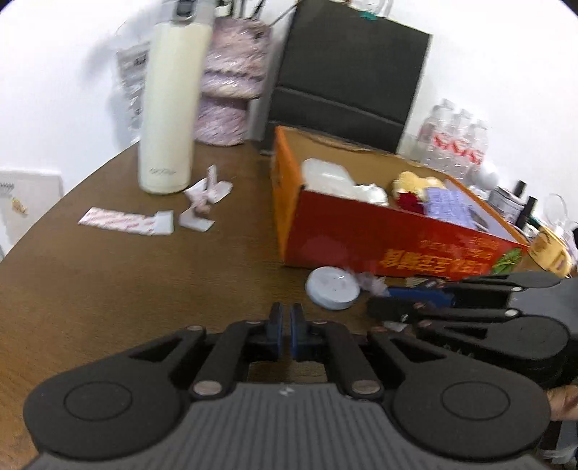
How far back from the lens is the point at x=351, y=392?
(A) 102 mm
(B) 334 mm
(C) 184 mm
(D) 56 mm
D
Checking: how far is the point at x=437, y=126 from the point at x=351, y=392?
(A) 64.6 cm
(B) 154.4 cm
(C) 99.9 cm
A
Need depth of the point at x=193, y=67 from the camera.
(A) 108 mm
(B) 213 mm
B
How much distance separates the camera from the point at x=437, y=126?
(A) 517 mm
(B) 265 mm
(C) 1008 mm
A
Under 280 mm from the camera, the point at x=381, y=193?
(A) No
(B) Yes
A
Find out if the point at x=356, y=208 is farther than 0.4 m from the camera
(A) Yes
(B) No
B
